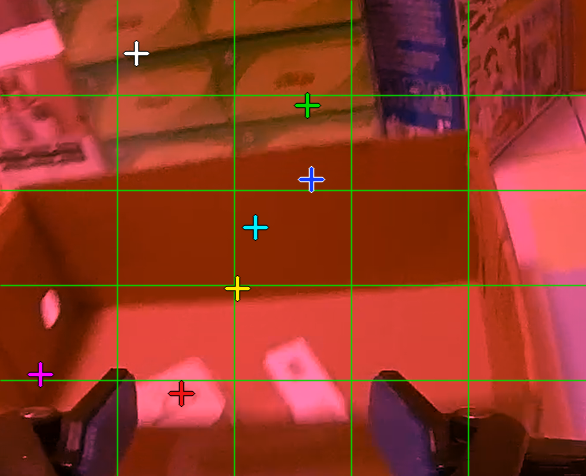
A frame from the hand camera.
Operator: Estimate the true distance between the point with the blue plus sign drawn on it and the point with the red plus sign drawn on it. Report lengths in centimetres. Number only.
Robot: 16.4
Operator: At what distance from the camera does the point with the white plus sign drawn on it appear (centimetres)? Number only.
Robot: 54.0
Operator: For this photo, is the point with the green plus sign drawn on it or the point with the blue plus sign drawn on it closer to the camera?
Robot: point with the blue plus sign drawn on it
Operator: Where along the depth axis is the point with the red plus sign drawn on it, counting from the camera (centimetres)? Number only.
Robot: 40.0
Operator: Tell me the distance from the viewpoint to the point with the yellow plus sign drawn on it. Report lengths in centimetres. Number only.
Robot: 49.8
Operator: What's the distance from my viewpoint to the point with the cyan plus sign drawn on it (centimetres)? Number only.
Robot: 46.0
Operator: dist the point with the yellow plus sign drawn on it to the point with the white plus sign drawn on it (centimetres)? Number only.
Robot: 22.5
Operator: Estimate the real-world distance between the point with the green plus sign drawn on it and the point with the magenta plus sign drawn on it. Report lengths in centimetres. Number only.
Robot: 31.6
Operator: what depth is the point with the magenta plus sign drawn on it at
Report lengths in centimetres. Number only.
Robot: 45.7
